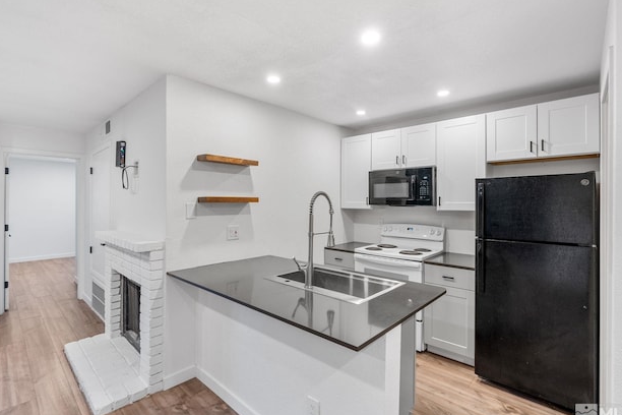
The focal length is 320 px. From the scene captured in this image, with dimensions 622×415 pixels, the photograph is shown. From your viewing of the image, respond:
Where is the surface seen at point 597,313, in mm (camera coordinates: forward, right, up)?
(2066, 1855, -688)

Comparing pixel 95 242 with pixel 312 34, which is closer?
pixel 312 34

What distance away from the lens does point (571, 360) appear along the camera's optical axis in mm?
2149

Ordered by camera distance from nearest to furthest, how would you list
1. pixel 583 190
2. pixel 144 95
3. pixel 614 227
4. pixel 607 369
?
1. pixel 614 227
2. pixel 607 369
3. pixel 583 190
4. pixel 144 95

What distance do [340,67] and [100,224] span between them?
138 inches

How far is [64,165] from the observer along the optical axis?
761 cm

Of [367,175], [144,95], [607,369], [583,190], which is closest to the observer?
[607,369]

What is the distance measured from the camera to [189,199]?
99.4 inches

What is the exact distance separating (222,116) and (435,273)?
2.34 meters

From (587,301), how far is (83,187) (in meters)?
5.64

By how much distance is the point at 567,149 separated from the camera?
2.47 metres

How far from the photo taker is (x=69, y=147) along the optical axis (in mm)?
4338

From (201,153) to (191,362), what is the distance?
5.55 ft

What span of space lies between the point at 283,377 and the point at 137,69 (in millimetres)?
2329

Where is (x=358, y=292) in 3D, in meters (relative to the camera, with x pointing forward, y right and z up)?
(2.01, 0.30, -0.53)

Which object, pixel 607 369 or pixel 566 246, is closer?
pixel 607 369

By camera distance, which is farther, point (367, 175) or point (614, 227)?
point (367, 175)

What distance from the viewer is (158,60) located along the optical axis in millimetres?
2174

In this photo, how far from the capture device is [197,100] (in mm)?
2562

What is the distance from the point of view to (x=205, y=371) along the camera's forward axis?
250 centimetres

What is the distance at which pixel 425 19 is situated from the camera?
66.1 inches

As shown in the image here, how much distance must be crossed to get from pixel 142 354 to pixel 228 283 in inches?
40.5

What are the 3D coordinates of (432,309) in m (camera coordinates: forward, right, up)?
(2.91, 1.11, -0.93)
